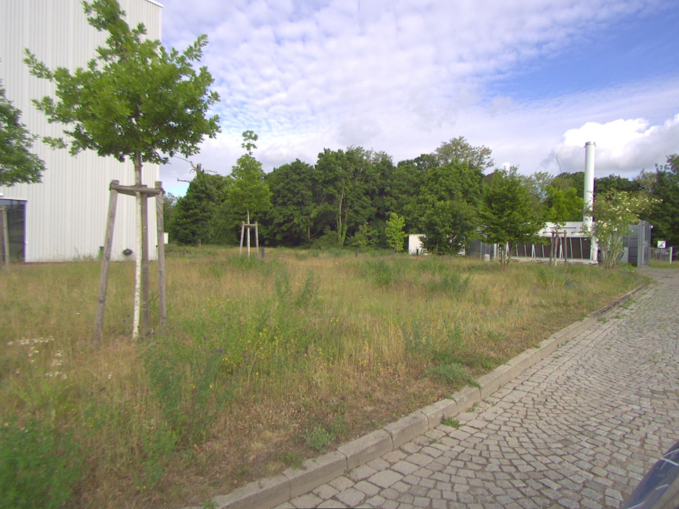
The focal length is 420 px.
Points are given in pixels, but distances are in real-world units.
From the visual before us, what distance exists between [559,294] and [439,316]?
5228mm

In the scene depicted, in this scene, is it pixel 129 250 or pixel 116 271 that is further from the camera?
pixel 129 250

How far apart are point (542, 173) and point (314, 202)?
36.5 metres

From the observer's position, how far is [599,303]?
10700 mm

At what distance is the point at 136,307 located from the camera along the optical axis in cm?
578

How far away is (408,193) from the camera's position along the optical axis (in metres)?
67.1

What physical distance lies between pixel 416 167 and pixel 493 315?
193 feet

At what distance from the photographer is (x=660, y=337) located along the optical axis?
7.21 meters

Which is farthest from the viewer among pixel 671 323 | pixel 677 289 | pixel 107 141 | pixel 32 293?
pixel 677 289

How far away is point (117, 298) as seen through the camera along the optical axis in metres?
8.58

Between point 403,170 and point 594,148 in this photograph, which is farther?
point 403,170

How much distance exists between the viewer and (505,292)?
11.9 m

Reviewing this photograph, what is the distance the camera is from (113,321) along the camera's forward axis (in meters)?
6.81

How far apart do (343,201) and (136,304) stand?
232ft

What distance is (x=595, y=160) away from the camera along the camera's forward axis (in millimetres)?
34838

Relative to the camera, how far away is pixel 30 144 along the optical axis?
12.3 metres

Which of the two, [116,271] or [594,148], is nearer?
[116,271]

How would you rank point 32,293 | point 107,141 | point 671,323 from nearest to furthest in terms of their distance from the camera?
point 107,141 < point 32,293 < point 671,323

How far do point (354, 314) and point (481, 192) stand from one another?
508 inches

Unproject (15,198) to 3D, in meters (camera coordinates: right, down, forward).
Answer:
(-14.89, -2.47, 19.21)

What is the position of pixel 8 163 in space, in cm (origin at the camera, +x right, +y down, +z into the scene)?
(-875, -234, 1103)

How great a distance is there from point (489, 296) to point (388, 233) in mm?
16420

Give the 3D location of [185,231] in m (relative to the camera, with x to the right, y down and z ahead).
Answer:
(-21.81, -3.18, 59.50)
